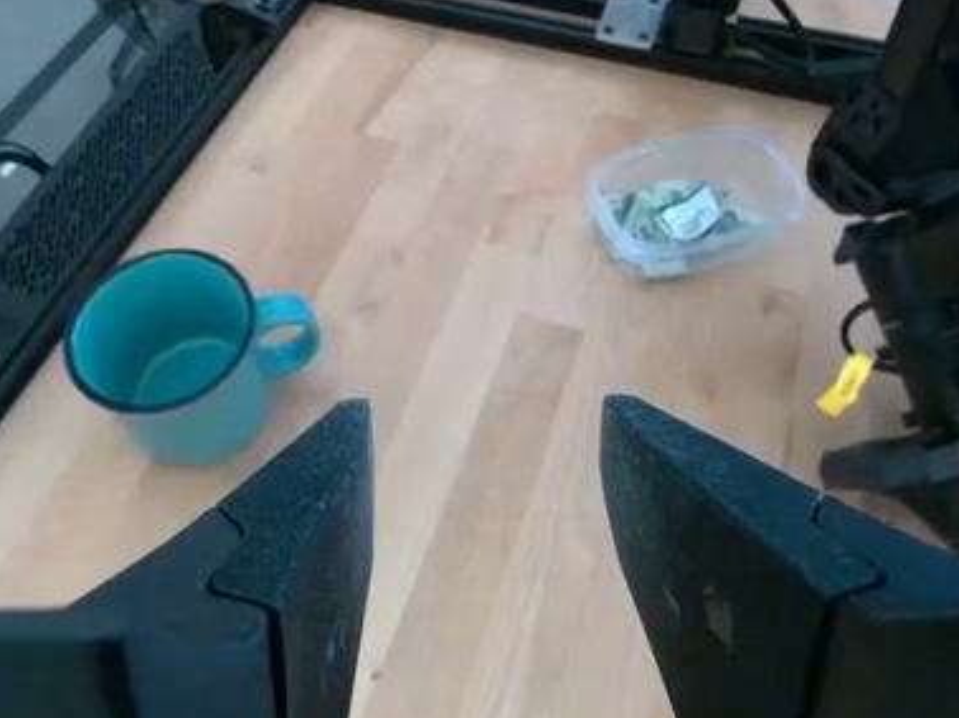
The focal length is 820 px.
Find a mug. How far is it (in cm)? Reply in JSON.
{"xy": [171, 359], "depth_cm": 53.9}
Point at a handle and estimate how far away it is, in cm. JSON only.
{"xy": [282, 308], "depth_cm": 50.3}
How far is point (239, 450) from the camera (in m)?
0.532
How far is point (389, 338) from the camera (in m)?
0.580
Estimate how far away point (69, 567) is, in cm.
49.1
